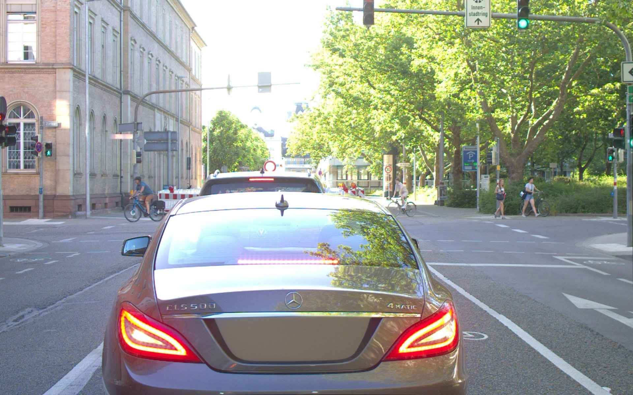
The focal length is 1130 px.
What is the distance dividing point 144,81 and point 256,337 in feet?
182

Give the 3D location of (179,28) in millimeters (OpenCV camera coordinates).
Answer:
(-8767, -10655, 73393)

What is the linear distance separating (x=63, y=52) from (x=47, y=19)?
145 cm

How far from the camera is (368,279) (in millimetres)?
5271

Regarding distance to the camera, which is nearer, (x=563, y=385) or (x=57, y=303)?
(x=563, y=385)

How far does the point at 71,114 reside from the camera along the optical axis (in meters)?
44.3

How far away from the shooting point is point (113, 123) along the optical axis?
172 feet

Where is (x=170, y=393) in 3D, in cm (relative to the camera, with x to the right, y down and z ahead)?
(-64, 88, 502)

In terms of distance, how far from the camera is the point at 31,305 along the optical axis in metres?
14.1

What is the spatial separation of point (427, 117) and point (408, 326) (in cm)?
6792

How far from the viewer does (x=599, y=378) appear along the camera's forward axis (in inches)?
349

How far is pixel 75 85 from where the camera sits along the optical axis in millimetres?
44246

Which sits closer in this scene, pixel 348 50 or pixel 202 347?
pixel 202 347

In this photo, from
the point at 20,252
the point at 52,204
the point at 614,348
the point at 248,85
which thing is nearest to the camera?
the point at 614,348

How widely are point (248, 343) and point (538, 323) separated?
7.57 metres

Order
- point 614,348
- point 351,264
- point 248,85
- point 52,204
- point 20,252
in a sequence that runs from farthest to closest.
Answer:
point 248,85 > point 52,204 > point 20,252 > point 614,348 > point 351,264

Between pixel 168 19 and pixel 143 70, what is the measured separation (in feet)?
35.0

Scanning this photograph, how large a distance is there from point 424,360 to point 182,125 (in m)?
71.4

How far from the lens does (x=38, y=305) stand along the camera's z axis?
553 inches

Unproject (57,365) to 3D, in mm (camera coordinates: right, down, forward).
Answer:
(-2165, 1439, 9504)

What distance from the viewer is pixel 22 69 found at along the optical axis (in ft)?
145

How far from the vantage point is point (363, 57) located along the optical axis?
71995 millimetres

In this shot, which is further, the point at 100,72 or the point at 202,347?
the point at 100,72
